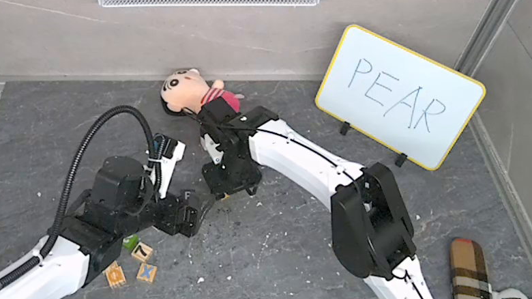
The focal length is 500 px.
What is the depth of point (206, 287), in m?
0.90
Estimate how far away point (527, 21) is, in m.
1.04
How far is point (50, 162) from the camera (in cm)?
108.2
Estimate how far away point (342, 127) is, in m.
1.13
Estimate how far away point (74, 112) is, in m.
1.17
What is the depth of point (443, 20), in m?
1.14
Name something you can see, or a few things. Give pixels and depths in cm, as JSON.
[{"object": "yellow framed PEAR whiteboard", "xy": [423, 110], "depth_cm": 101.9}]
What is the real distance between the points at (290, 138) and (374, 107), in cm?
42.4
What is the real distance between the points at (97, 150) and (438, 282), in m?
0.72
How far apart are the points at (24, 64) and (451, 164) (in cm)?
102.0
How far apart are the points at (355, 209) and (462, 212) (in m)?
0.53
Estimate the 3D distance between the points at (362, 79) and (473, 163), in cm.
30.7
